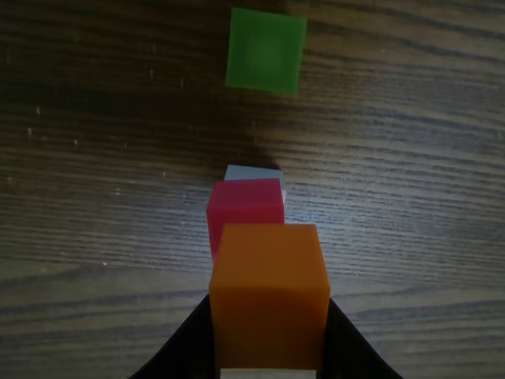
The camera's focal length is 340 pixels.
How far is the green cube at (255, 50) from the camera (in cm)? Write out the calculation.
Physical size ≈ 2.5 cm
Endpoints: (229, 46), (301, 57)
Size in pixels = √((301 − 229)² + (57 − 46)²) = 73 px
Depth = focal length × physical size / size in pixels = 340 × 2.5 / 73 = 11.6 cm
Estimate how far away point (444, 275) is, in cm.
18.5
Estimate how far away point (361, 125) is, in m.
0.156
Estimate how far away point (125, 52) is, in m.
0.143
